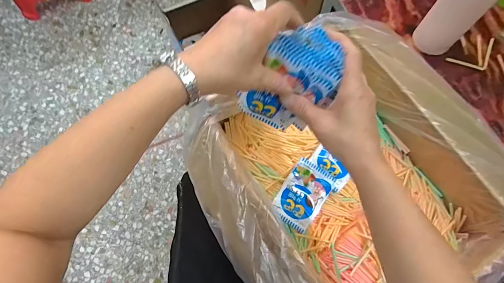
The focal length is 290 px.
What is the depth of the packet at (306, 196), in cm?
46.9
